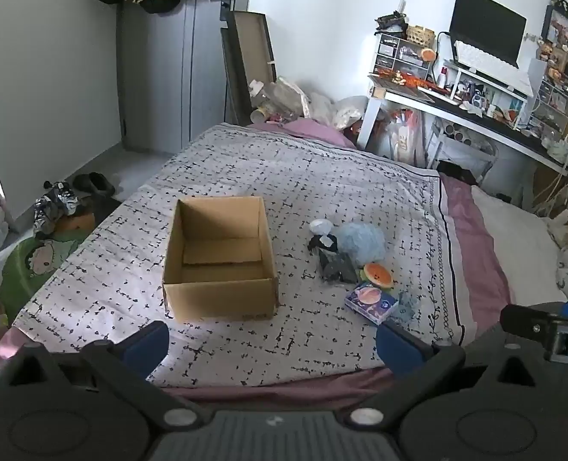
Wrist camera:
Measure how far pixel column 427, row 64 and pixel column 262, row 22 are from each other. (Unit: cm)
Straight line: 73.8 cm.
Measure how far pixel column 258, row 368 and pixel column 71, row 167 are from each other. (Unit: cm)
Straight line: 160.7 cm.
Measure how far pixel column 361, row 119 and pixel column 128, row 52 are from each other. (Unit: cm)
Straight line: 135.2 cm.
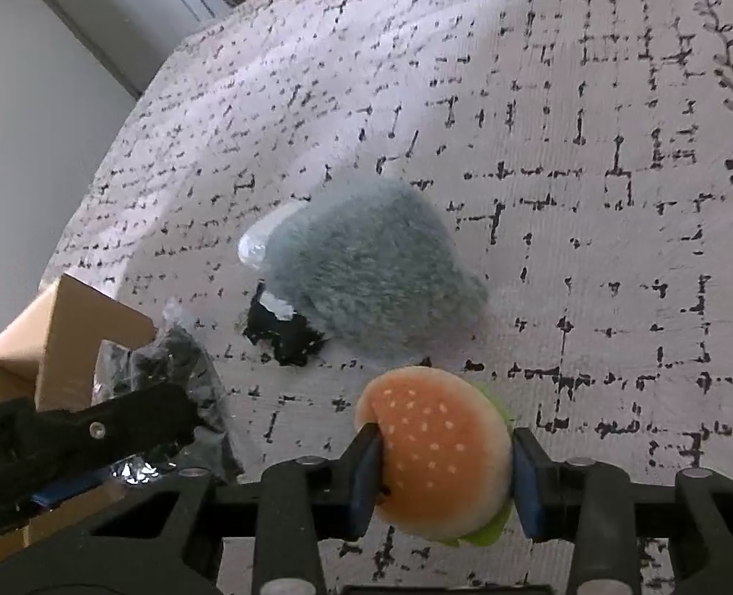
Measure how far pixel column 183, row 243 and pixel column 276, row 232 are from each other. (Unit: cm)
Straight line: 22.7 cm.
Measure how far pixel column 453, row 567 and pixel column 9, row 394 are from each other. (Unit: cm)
Straight line: 36.6 cm.
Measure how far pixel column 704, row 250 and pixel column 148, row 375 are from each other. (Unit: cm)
Straight line: 22.4 cm.
